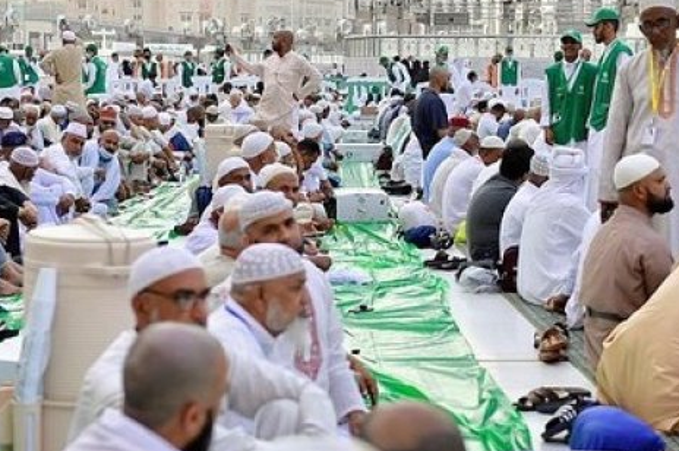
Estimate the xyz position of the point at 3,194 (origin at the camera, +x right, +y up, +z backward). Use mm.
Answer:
(-1692, 159, -7546)

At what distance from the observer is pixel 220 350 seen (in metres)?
2.19

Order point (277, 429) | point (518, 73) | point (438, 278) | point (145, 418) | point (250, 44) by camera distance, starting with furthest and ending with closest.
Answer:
point (250, 44) → point (518, 73) → point (438, 278) → point (277, 429) → point (145, 418)

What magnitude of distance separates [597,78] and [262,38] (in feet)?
186

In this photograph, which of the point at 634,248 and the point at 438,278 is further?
the point at 438,278

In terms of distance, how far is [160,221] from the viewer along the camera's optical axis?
1003 centimetres

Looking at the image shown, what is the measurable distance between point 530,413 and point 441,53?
20502mm

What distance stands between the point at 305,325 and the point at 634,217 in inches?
69.6

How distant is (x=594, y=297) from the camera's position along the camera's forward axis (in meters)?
4.97

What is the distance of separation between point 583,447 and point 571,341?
1870 mm

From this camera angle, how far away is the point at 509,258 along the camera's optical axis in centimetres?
685

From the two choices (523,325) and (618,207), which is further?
(523,325)

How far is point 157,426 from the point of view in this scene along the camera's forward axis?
213cm

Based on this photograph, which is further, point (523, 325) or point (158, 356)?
point (523, 325)

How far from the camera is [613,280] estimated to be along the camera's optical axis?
16.0 ft

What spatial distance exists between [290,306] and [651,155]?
2661 mm

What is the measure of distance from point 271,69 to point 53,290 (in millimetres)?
6086

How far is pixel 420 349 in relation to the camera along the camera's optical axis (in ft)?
18.7

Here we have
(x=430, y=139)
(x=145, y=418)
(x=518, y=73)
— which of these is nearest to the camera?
(x=145, y=418)

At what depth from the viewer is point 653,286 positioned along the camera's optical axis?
4861mm

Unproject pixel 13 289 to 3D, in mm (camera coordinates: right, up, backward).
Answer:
(-1479, -289, -6812)

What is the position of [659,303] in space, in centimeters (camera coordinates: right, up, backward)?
(94, -23, -437)

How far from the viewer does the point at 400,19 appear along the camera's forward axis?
133 feet
